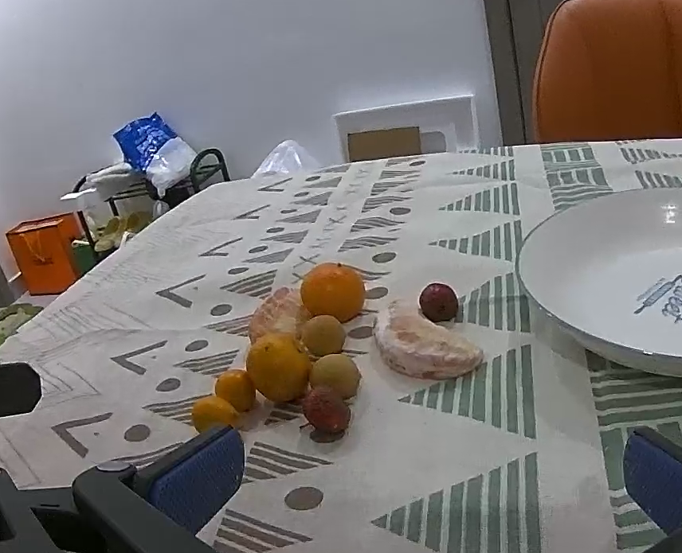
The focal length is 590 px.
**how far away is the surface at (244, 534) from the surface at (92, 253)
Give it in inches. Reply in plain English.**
As the crow flies, the surface at (92, 253) to the surface at (244, 534) is 88.6 inches.

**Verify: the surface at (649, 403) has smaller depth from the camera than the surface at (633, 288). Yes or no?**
yes

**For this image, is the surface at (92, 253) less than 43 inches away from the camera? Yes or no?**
no

